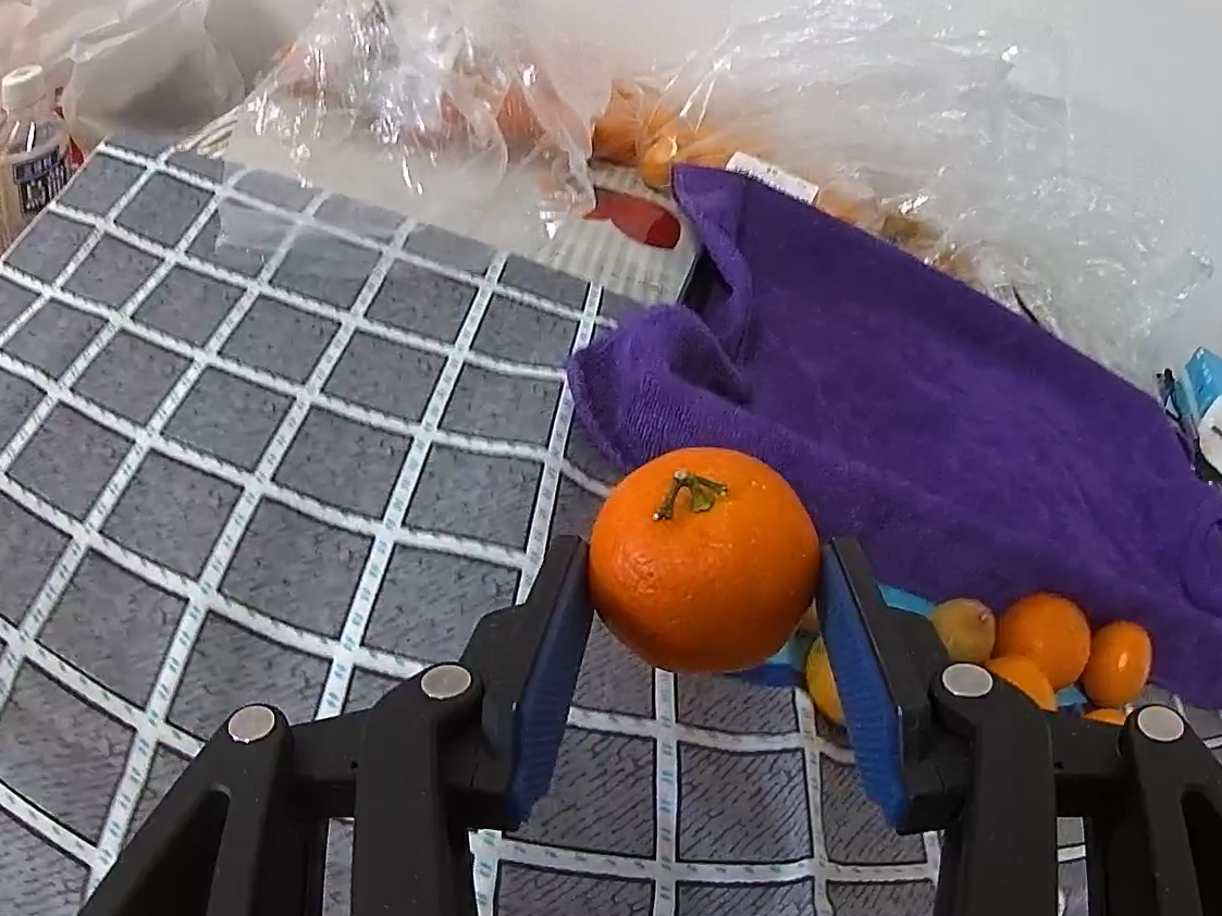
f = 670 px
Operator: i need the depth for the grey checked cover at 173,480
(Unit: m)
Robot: The depth is 0.145 m.
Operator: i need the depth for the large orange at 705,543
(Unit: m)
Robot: The depth is 0.100 m.
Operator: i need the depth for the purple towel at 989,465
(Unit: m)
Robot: The depth is 0.303 m.
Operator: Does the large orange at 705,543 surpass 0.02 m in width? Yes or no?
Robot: yes
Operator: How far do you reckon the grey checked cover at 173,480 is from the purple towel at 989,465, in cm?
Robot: Around 32.9 cm, point to point.
